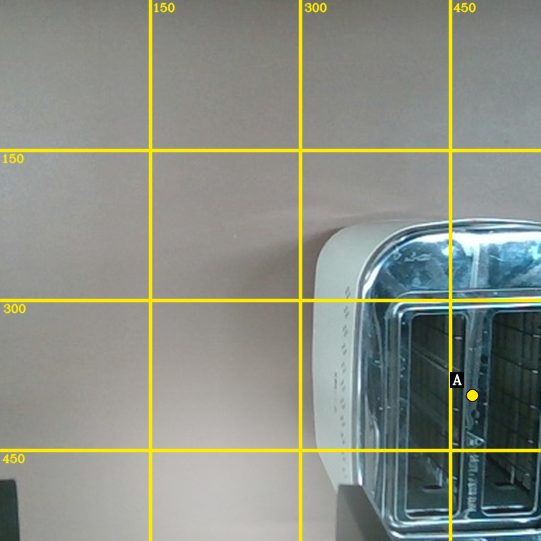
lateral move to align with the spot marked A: 18.1 cm right
